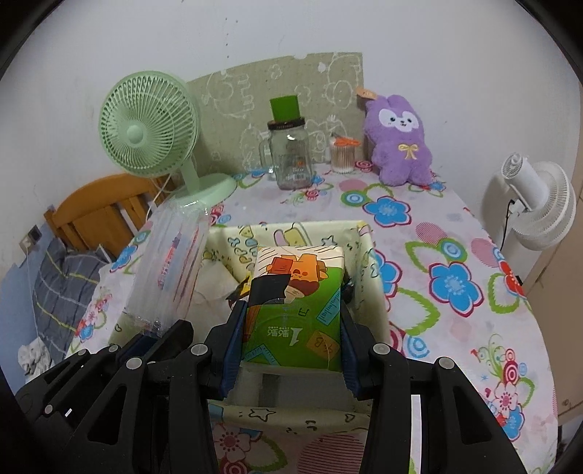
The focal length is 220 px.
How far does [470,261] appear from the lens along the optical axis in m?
0.236

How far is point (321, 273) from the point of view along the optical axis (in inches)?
4.49

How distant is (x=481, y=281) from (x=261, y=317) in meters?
0.282

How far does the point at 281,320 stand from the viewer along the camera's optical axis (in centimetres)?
10.0

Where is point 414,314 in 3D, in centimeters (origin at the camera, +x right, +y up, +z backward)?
(13.3, -6.9, -20.5)

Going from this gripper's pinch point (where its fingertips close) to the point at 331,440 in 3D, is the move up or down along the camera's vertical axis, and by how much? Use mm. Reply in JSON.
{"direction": "down", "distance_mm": 120}

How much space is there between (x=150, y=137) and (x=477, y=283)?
0.531 metres

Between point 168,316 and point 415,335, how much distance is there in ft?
0.709

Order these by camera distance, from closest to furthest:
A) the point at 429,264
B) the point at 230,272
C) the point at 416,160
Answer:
the point at 230,272 < the point at 429,264 < the point at 416,160

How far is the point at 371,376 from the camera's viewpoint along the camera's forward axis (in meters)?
0.067

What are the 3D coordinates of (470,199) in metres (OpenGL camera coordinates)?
(0.587, 0.164, -0.543)

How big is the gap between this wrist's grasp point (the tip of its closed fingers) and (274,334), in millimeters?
33

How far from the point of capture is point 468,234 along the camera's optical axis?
0.891 ft

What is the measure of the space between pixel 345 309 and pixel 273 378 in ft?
0.394

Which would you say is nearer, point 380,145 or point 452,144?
point 380,145

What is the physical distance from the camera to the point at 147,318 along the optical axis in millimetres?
104

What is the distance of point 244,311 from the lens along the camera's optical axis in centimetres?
10.7

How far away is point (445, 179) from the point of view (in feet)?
1.698

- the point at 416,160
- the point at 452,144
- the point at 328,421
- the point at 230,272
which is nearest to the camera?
the point at 328,421

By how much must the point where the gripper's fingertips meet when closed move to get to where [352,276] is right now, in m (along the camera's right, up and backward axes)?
(0.053, 0.014, -0.059)

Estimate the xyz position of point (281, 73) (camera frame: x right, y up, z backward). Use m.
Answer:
(-0.018, 0.396, -0.391)

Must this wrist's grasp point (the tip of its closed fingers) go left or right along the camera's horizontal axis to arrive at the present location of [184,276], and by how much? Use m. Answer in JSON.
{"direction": "left", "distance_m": 0.066}

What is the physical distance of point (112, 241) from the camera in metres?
0.729

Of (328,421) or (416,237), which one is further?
(416,237)

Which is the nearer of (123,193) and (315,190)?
(315,190)

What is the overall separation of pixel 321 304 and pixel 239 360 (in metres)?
0.046

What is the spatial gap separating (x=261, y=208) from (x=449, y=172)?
0.542 m
